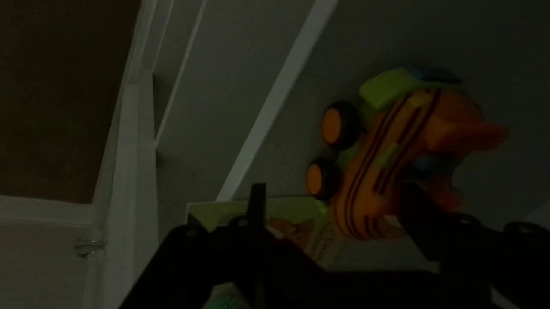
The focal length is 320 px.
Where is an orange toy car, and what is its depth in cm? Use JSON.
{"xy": [404, 140], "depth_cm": 16.6}
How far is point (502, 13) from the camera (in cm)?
18.4
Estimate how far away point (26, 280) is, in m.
0.793
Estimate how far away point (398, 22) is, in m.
0.167
